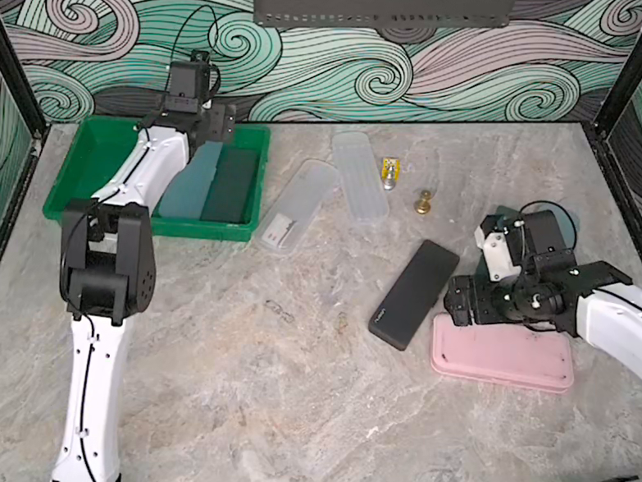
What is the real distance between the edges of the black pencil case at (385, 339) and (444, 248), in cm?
19.2
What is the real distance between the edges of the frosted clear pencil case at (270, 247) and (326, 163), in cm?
21.0
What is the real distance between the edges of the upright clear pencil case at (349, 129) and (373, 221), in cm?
20.7
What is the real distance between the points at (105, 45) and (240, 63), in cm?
25.8
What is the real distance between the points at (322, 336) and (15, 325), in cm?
49.3
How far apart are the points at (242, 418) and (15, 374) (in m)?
0.351
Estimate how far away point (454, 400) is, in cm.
87.4
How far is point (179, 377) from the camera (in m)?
0.902
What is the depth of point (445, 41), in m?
1.132
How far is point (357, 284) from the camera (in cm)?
100.0
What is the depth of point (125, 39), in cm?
113.0
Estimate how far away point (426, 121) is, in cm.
125.9
